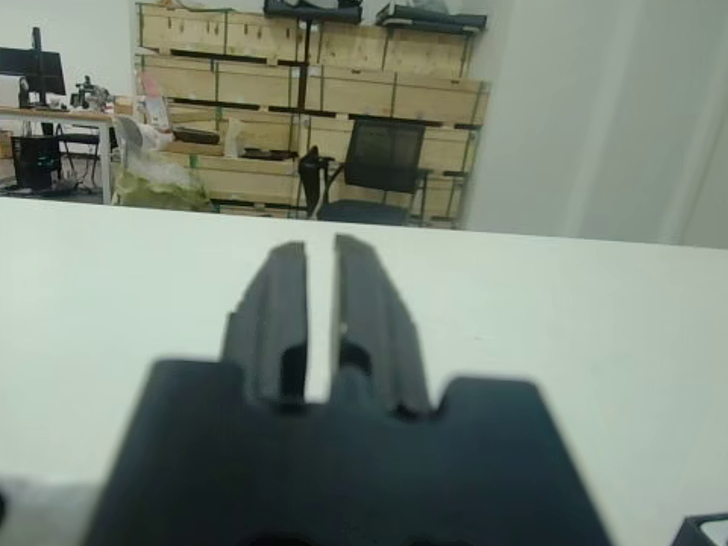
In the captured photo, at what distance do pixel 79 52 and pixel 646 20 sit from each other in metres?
4.043

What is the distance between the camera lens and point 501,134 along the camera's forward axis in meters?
2.772

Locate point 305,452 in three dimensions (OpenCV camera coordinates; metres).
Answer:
(-0.007, 0.020, 0.050)

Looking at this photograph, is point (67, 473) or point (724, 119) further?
point (724, 119)

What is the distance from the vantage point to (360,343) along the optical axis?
0.074 m

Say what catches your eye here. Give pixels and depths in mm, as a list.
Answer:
- office chair (381, 170): 2603 mm

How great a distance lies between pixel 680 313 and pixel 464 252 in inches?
9.02

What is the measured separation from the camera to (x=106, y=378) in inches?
9.47

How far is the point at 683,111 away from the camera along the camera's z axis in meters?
2.402

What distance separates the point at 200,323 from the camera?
0.320 meters

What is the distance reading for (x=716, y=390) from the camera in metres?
0.324

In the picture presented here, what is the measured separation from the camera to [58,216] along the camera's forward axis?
537 mm

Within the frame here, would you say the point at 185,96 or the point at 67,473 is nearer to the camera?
the point at 67,473

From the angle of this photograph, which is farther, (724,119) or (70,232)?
(724,119)

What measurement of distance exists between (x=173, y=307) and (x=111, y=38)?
426.0 cm

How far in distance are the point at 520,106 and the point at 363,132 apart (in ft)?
2.975

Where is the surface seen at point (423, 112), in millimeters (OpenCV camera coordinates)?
(367, -996, 2876)

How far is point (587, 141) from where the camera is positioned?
262.4 centimetres
